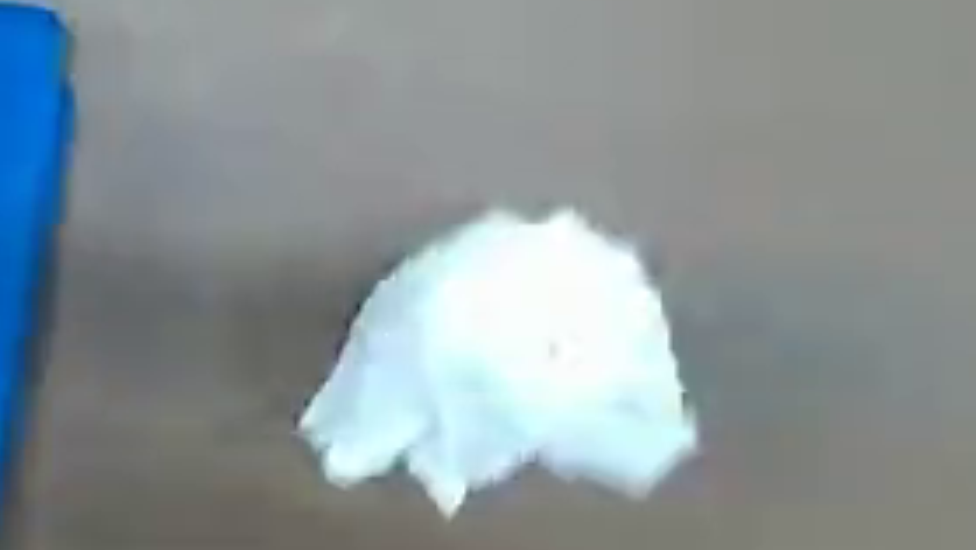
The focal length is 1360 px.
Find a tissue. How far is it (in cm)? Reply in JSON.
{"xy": [515, 345], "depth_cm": 43.2}
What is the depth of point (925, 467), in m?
0.49
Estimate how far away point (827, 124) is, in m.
0.47
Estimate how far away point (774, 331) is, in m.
0.48
